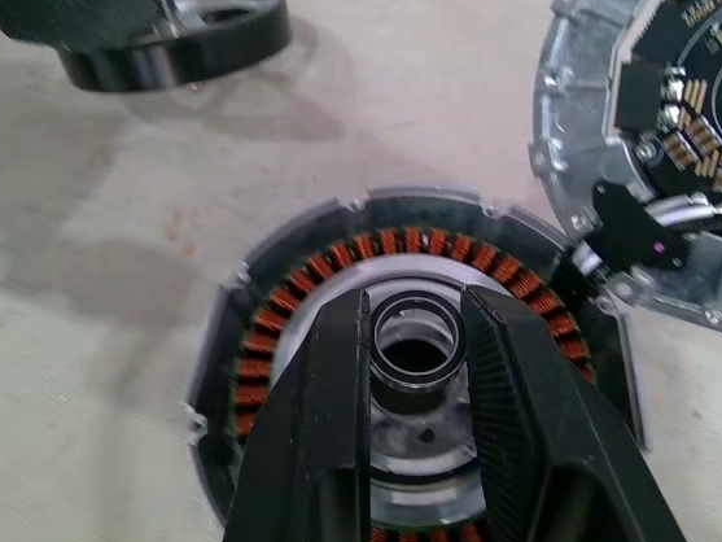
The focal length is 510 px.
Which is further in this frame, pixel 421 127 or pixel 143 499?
pixel 421 127

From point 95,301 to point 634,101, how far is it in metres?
0.15

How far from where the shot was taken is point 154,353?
5.43 inches

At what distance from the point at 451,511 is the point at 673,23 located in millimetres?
101

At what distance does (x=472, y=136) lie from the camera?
17.5 centimetres

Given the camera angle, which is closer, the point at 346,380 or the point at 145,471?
the point at 346,380

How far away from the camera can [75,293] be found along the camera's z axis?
150mm

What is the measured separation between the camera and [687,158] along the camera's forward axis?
3.95 inches

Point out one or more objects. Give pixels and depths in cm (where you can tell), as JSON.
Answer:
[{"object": "small black sleeve", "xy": [415, 354], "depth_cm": 10.6}, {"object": "flat black ring", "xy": [179, 39]}]

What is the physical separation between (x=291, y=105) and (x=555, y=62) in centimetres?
10.8

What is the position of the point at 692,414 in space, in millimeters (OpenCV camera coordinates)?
(78, 34, 119)

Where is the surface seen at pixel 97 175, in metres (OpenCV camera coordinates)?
(-0.092, -0.033, 0.177)

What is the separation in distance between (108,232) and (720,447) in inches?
6.92

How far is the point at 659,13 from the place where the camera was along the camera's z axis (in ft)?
0.32

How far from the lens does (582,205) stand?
0.11 m

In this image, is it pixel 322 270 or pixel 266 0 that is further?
pixel 266 0

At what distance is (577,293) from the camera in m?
0.12

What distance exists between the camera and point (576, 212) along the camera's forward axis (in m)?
0.11
